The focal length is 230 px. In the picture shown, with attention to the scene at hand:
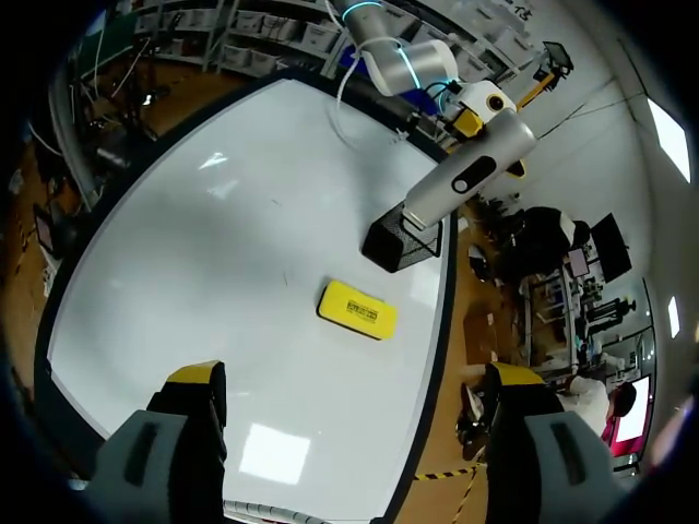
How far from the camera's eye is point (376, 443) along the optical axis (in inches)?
10.29

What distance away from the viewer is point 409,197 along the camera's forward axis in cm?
27.8

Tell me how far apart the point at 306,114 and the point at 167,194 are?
14.30 inches

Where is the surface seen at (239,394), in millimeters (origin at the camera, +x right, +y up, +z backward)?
(-137, -151, -218)

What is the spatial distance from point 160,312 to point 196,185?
19.9 cm

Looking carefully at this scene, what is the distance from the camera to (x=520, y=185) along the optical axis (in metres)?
2.085

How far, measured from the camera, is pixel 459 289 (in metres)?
1.647

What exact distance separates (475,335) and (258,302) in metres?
1.565

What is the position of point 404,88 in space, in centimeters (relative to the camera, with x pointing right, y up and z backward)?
(10.5, 37.8, -37.3)

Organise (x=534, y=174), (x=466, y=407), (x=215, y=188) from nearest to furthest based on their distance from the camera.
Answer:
(x=215, y=188) → (x=466, y=407) → (x=534, y=174)

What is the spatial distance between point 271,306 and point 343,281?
112mm

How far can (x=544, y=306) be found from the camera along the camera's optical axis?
7.544 ft

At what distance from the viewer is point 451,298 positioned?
0.429 m

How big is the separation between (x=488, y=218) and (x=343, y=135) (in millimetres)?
2457

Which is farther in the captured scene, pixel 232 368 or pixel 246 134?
pixel 246 134

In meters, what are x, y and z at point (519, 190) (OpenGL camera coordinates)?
(1.972, 0.921, -2.142)

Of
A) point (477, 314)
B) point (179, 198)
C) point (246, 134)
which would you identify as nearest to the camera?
point (179, 198)

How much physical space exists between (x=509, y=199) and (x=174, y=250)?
3.100 metres

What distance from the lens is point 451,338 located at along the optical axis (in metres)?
1.442

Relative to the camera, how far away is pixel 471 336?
1448 mm

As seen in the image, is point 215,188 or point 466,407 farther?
point 466,407

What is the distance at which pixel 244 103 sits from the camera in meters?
0.381

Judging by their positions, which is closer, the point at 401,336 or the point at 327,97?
the point at 401,336
